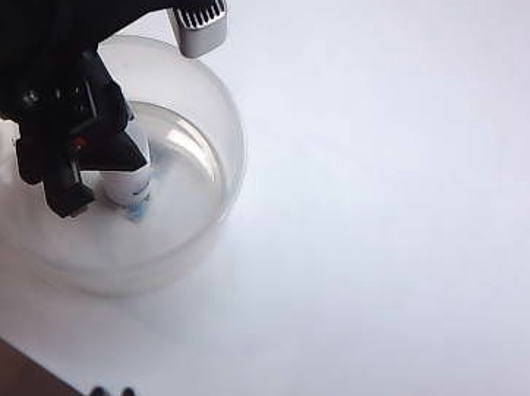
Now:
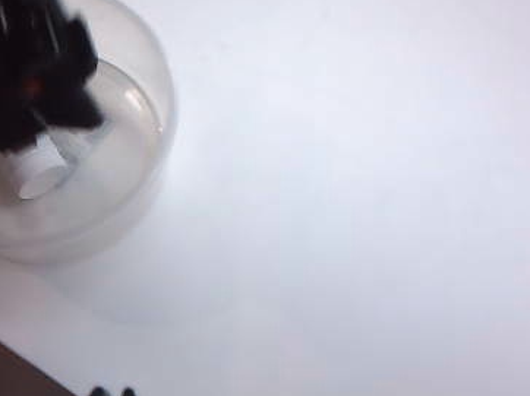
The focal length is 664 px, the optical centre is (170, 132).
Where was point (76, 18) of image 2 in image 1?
moved
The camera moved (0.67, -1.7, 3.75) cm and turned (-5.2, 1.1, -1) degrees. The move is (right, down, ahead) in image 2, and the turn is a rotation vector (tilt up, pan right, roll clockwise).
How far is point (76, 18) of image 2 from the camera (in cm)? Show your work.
Same point in image 1: it moved, so can't triangulate
Depth ~ 24.8 cm
